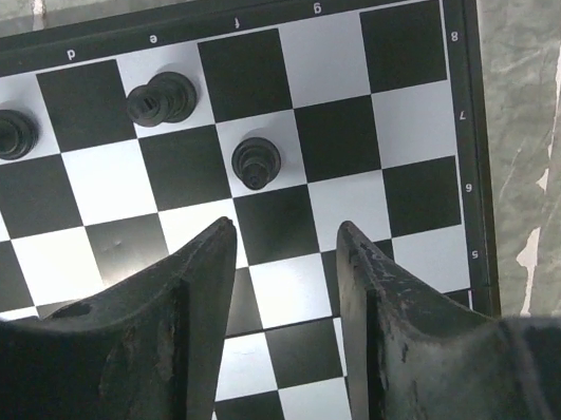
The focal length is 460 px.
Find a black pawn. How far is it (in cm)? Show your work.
Pixel: (257, 154)
Edge pixels: (239, 179), (273, 144)
Size in pixels = sqrt((273 - 239)^2 + (179 - 144)^2) = 49 px
Physical size ≈ 1.9 cm
Depth = focal length * physical size / size in pixels = 460 * 1.9 / 49 = 17.8 cm
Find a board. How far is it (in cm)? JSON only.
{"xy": [329, 63], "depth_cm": 17.9}
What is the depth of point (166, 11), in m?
0.172
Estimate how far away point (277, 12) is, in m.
0.173
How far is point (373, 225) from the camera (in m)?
0.197
